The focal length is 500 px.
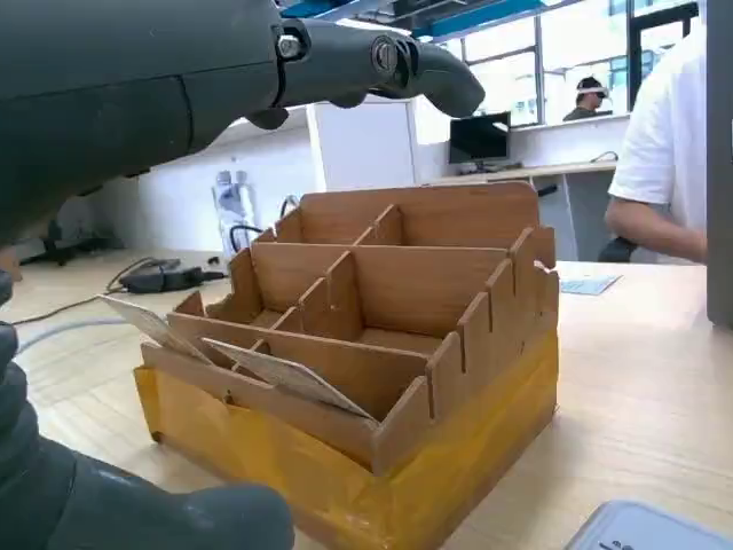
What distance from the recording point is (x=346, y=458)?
0.613ft

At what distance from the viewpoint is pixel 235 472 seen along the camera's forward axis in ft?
0.83

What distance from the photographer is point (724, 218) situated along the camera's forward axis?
33.8 centimetres

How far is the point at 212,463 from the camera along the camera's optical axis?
269 mm

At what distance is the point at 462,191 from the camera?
0.960 feet

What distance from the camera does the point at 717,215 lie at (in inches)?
13.40

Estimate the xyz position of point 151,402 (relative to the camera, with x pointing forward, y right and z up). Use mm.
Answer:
(301, -133, -79)

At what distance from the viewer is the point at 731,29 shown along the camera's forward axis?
29.5 centimetres

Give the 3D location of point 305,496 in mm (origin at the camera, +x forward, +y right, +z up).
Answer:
(213, -27, -97)

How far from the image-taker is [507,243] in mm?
282

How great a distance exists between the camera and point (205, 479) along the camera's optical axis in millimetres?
270

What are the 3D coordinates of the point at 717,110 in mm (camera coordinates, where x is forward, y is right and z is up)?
(316, 224, 105)
